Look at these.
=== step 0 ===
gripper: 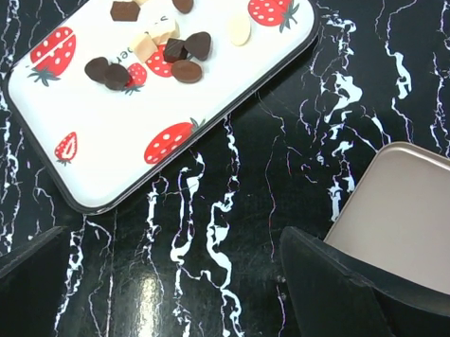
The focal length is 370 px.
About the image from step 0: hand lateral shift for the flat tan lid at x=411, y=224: right 21.4 centimeters
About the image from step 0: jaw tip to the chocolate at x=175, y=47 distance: 34.3 centimeters
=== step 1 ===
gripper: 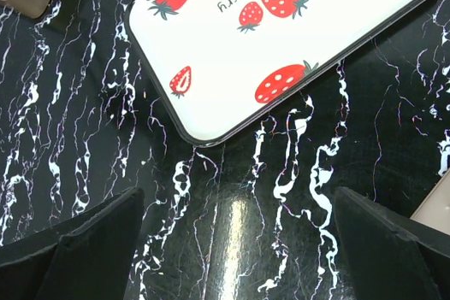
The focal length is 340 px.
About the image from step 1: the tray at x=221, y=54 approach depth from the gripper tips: 29.0 centimeters
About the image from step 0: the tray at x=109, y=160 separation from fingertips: 30.4 centimeters
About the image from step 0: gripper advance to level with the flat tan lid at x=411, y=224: 10.9 centimeters
